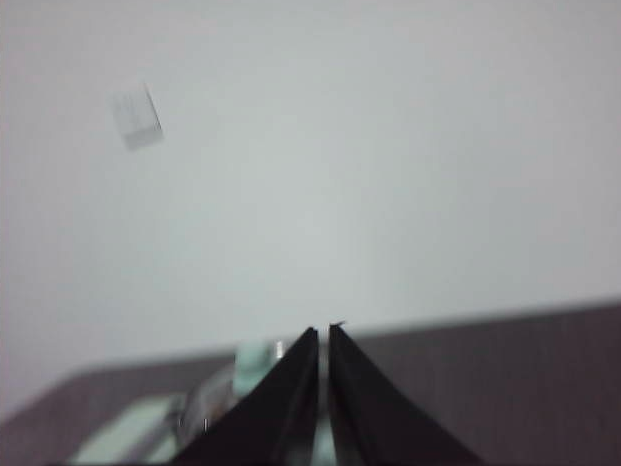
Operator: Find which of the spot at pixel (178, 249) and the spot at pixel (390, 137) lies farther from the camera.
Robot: The spot at pixel (178, 249) is the more distant one.
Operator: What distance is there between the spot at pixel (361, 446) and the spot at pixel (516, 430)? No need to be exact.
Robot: Around 50 centimetres, point to point.
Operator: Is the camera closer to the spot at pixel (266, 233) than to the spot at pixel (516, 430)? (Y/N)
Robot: N.
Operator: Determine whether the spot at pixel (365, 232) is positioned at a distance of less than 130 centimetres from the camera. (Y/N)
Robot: Y.
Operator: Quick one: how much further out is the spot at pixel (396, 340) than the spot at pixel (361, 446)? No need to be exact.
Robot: By about 70 centimetres.
